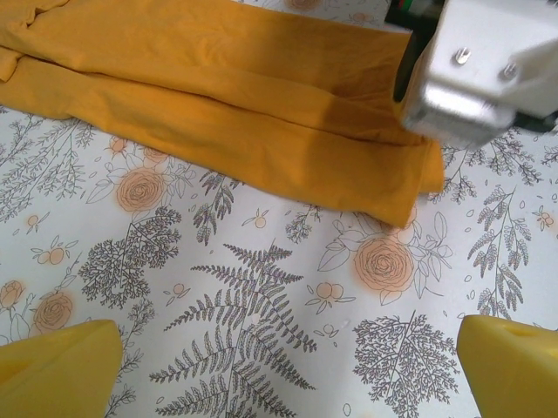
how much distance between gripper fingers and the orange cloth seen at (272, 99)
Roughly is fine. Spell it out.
Nine inches
